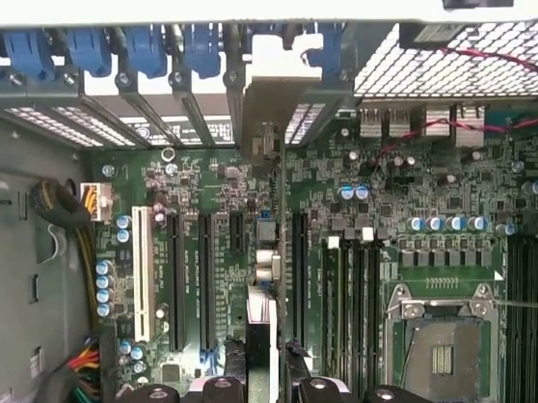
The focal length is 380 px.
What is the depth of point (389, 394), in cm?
10.0
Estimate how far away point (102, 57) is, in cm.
13.1
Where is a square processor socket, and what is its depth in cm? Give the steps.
Pixel: (440, 347)
Opposite edges: (385, 344), (497, 344)
Apparent size = 497 - 385 = 112 px
Real size ≈ 7.7 cm
Depth = focal length * real size / apparent size = 380 * 7.7 / 112 = 26.1 cm
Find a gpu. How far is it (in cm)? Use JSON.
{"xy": [263, 323], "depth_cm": 13.1}
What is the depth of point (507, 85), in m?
0.193
